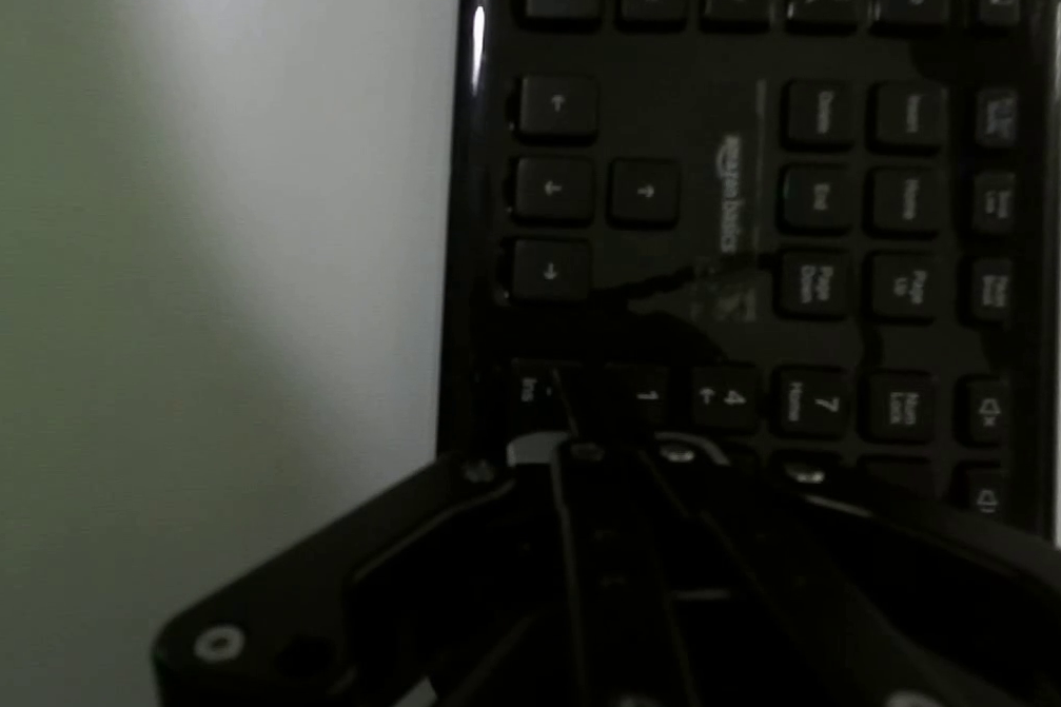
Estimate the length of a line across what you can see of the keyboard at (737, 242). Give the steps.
Actual size ≈ 13.6 cm
Opposite edges: (449, 237), (1058, 248)
Apparent size = √((1058 - 449)² + (248 - 237)²) = 609 px
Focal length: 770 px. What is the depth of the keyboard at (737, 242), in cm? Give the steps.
Depth = focal length × actual size / apparent size = 770 × 13.6 / 609 = 17.2 cm
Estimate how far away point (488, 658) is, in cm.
8.7
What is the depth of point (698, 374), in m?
0.173
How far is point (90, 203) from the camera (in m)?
0.183
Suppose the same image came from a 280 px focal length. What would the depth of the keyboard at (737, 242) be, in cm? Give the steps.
Depth = focal length × actual size / apparent size = 280 × 13.6 / 609 = 6.3 cm
